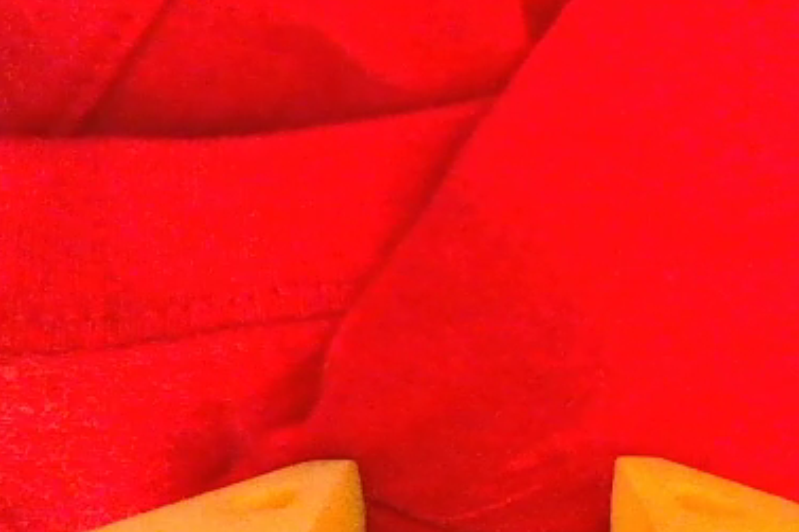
Fingertips to the red cloth seen at x=482, y=94, what's the distance? Answer: ~1.8 inches
